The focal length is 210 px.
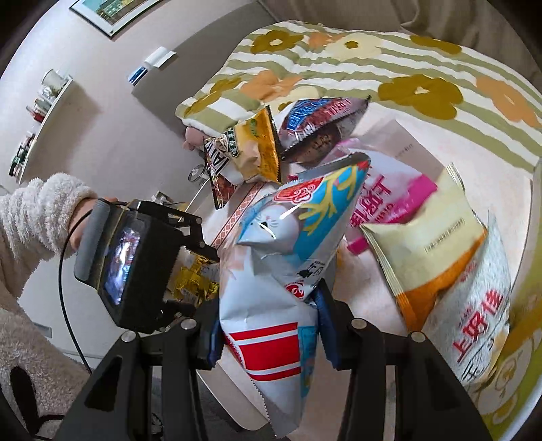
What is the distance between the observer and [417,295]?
120 millimetres

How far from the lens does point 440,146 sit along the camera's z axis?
334 millimetres

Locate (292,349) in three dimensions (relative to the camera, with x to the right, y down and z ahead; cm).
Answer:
(0.8, 4.7, 7.3)

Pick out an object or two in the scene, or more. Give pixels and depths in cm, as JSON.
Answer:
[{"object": "glossy white-and-blue cat-print bag", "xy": [285, 251], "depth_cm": 7.8}]

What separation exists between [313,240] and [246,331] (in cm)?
4.4

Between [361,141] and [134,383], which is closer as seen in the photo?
[134,383]

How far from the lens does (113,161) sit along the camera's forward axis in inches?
36.41

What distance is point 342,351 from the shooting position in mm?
62

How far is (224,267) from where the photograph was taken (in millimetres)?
83

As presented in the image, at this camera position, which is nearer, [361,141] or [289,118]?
[361,141]

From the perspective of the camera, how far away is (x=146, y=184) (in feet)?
3.778

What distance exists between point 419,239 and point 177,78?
1.312 m

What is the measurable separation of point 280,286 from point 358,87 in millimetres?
702

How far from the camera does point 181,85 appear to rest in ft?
2.933

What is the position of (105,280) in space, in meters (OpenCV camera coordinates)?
(-0.129, 0.038, 0.119)

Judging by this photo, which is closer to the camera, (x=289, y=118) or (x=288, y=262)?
(x=288, y=262)

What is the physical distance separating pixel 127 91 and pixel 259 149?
3.872 feet

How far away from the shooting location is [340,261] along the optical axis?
19.2cm
